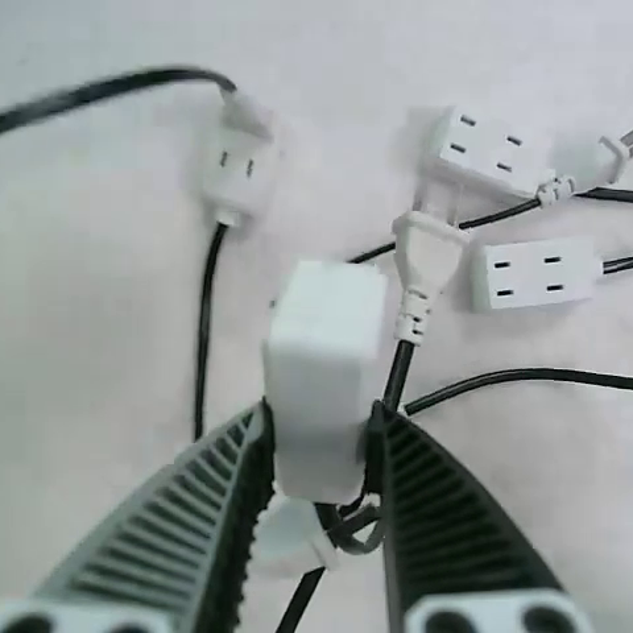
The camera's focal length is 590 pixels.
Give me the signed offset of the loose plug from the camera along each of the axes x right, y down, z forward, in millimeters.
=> 35, -20, 199
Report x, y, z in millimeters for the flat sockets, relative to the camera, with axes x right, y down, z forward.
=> 94, -18, 262
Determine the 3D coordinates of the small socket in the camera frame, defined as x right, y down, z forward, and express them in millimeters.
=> -37, -69, 271
